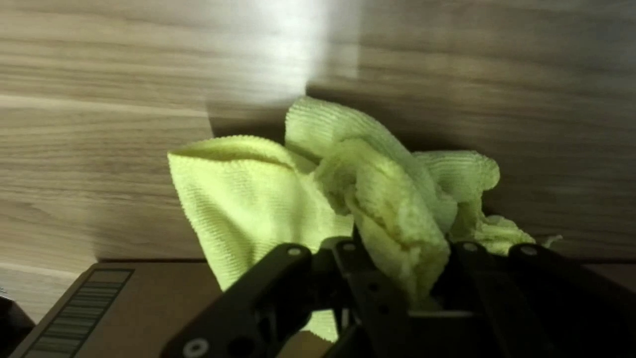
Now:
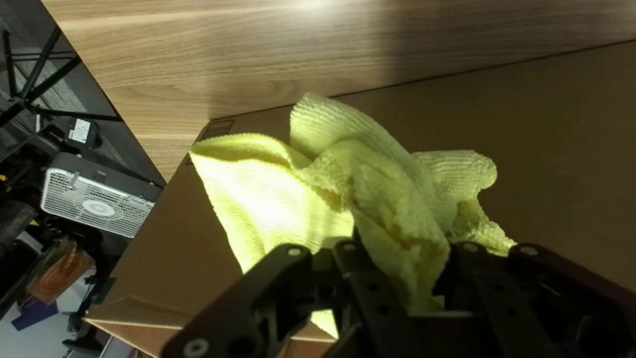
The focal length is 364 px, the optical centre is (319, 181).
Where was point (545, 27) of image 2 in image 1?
out of view
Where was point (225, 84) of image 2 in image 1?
[120, 214]
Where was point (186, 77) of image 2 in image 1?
[52, 196]
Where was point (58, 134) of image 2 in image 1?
out of view
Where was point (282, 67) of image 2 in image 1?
hidden
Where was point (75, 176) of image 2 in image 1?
out of view
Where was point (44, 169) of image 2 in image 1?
out of view
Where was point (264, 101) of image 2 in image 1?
[187, 247]
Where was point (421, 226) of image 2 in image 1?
moved
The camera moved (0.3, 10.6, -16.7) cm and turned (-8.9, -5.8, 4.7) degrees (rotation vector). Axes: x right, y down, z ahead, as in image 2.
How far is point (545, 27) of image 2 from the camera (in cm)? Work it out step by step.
In image 1: out of view, so can't triangulate
Estimated depth ≈ 31.0 cm
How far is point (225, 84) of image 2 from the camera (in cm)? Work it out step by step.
In image 1: (120, 214)
Lens distortion: small
With the camera's turn undone = (120, 214) rotated by (8.9, 5.8, -4.7) degrees = (167, 171)
Shift in y = 171 − 84 = 87 px
Pixels from centre = 171 − 181 = -10 px
Depth = (focal length × move down − pixels from centre × move ahead) ÷ shift = (364 × 10.6 − (-10) × (-16.7)) ÷ 87 = (3858.4 − 167) ÷ 87 = 3691.4 ÷ 87 = 42.4 cm
